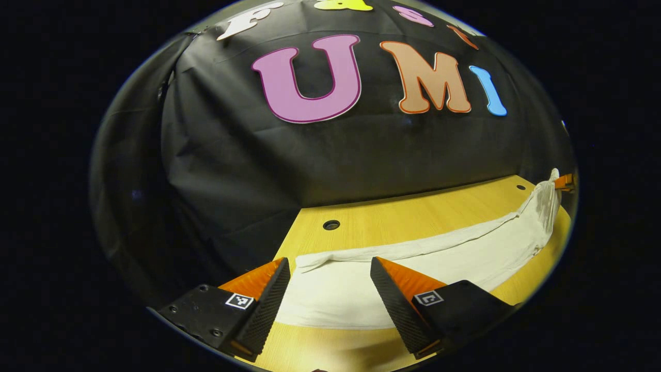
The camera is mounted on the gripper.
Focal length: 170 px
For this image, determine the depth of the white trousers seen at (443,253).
About 26.3 centimetres

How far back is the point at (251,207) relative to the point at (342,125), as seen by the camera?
About 10.7 centimetres

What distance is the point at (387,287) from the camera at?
About 10.0 centimetres

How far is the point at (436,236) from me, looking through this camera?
About 32.8 centimetres

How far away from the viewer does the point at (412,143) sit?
About 45.6 centimetres

